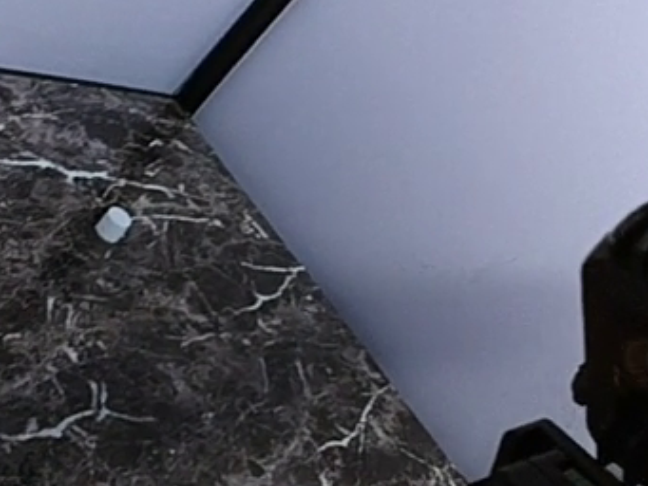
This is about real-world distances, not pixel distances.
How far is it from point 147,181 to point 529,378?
1.623 ft

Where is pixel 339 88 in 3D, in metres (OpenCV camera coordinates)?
(0.021, -0.202, 0.838)

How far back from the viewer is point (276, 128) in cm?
88.3

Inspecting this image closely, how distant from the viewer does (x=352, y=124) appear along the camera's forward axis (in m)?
0.832

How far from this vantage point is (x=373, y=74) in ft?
2.674

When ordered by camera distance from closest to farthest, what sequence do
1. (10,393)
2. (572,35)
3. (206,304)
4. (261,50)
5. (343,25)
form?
(10,393)
(206,304)
(572,35)
(343,25)
(261,50)

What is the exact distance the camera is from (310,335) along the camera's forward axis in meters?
0.691

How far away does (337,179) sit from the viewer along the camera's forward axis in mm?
846

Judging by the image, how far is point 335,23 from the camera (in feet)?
2.737

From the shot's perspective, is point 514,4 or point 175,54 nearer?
point 514,4

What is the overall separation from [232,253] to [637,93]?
1.602 feet

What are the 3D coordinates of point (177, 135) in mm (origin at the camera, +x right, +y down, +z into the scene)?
(-181, -133, 788)

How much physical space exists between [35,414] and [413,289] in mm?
525

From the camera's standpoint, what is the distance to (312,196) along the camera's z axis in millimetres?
864

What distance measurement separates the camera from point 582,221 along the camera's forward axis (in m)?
0.713

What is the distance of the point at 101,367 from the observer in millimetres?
446

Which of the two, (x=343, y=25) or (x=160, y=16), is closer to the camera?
(x=160, y=16)

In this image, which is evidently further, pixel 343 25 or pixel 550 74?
pixel 343 25

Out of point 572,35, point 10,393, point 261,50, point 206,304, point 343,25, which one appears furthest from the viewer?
point 261,50

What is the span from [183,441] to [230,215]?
1.123 ft

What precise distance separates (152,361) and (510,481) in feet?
1.286

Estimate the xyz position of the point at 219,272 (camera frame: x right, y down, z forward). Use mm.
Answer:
(-104, 30, 647)

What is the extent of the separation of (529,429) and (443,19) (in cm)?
69.3
